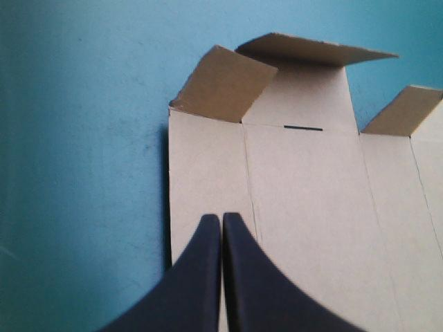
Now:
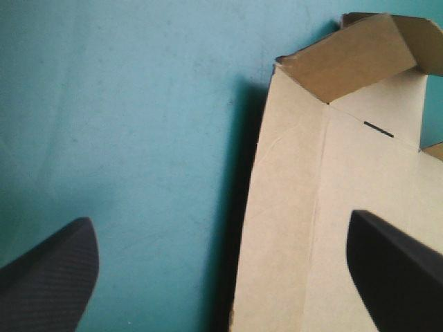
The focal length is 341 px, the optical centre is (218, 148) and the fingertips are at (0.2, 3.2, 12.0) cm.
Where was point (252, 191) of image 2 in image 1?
[173, 209]
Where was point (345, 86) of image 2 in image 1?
[240, 104]
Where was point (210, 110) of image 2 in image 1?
[129, 158]
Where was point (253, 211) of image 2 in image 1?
[178, 225]
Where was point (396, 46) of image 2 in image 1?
[247, 63]
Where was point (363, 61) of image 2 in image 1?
[233, 83]
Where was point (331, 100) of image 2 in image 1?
[240, 119]
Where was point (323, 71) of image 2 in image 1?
[210, 100]
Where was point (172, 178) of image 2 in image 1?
[106, 217]
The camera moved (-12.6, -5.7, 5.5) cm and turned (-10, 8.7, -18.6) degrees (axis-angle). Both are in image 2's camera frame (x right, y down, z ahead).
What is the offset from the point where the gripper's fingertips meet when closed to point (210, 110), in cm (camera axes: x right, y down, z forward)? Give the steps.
Same point in image 1: (129, 158)
Lens distortion: small
Corrected for the turn = (129, 158) rotated by (10, -8.7, 18.6) degrees = (81, 58)
Disparity in x = 81 - 210 = -129 px
Pixels from centre = 81 - 218 = -137 px
Depth = (focal length · move right - pixels from centre · move ahead) / disparity = (341 · (-12.6) - (-137) · 5.5) / (-129) = (-4296.6 - (-753.5)) / (-129) = -3543.1 / (-129) = 27.5 cm
Right of the camera = (x - centre x) · depth / focal length = (210 - 218) · 27.5 / 341 = -0.6 cm
Down from the camera = (y - centre y) · depth / focal length = (110 - 148) · 27.5 / 341 = -3.1 cm
Offset = (right, down, depth) - fingertips = (-0.6, -3.1, 27.5) - (0.2, 3.2, 12.0) = (-0.8, -6.3, 15.5) cm
Would the fingertips close on that exact spot? no
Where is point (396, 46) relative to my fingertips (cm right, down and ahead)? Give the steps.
Same point in image 1: (247, 63)
Lens distortion: small
Corrected for the turn = (247, 63) rotated by (10, -8.7, 18.6) degrees = (233, 4)
Disparity in x = 233 - 396 = -163 px
Pixels from centre = 233 - 218 = 15 px
Depth = (focal length · move right - pixels from centre · move ahead) / disparity = (341 · (-12.6) - 15 · 5.5) / (-163) = (-4296.6 - 82.5) / (-163) = -4379.1 / (-163) = 26.9 cm
Right of the camera ≈ 13.8 cm
Down from the camera ≈ -8.0 cm
Offset = (right, down, depth) - fingertips = (13.8, -8.0, 26.9) - (0.2, 3.2, 12.0) = (13.6, -11.2, 14.9) cm
Would the fingertips close on that exact spot? no
